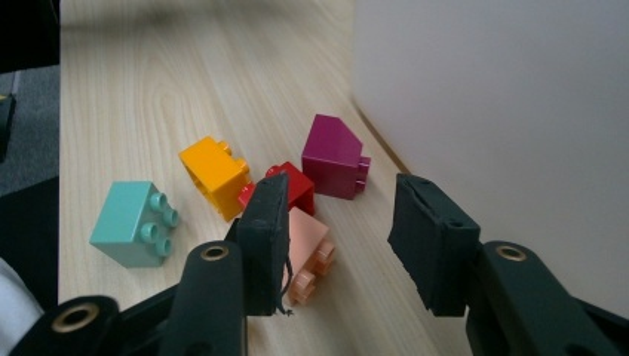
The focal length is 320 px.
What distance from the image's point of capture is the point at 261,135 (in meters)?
0.211

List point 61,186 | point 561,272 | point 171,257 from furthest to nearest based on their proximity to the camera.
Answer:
point 61,186
point 171,257
point 561,272

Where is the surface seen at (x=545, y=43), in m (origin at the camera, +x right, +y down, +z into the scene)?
(0.060, -0.035, 0.083)

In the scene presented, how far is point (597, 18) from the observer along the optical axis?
0.071 metres

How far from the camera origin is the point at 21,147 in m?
1.022

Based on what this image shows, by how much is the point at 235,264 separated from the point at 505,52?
96mm

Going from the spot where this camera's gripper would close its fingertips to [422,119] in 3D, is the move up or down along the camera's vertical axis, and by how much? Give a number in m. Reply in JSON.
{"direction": "up", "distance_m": 0.034}

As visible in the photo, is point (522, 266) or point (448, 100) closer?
point (522, 266)

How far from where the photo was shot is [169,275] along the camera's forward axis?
159 millimetres

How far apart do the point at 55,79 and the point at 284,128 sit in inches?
56.14

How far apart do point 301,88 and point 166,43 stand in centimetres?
12.9

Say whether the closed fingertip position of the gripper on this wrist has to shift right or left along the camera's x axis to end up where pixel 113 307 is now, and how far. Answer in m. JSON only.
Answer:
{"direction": "left", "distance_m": 0.044}

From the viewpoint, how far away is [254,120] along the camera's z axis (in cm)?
21.8

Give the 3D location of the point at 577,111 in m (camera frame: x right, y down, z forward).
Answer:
(0.068, -0.017, 0.083)

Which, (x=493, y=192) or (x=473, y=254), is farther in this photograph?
(x=493, y=192)

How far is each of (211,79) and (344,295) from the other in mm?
184

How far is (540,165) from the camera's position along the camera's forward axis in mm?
100

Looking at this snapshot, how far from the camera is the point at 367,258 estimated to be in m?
0.163

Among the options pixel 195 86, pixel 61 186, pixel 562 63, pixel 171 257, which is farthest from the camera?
pixel 195 86

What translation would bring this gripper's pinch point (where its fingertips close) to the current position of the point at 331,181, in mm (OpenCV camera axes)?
(0, -4, 59)

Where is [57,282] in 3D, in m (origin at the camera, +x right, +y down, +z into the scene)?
(-0.180, 0.073, 0.224)

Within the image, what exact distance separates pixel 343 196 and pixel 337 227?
0.018m

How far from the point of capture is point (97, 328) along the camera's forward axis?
0.052 m

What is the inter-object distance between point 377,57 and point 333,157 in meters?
0.056

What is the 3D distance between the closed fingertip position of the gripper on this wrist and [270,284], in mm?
46

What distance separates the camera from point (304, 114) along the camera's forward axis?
0.221 metres

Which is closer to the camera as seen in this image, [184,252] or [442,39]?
[442,39]
